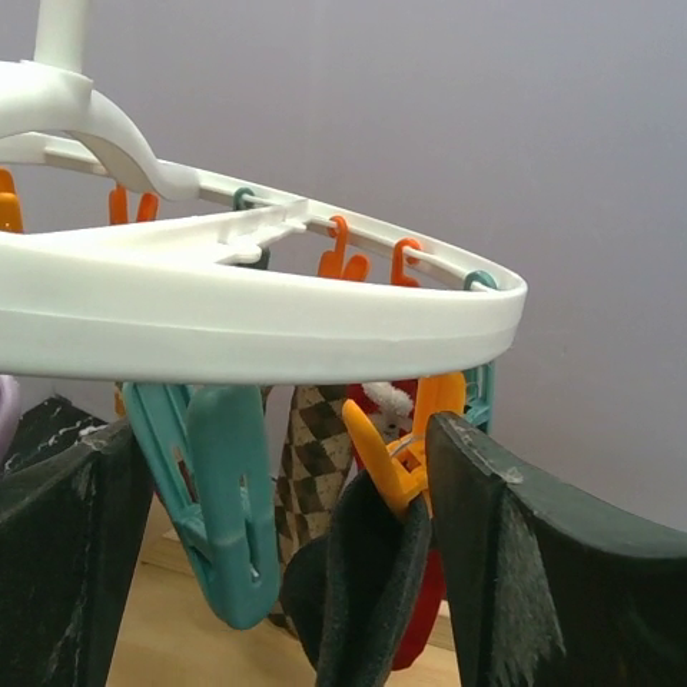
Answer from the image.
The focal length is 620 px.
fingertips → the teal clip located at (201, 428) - 4 centimeters
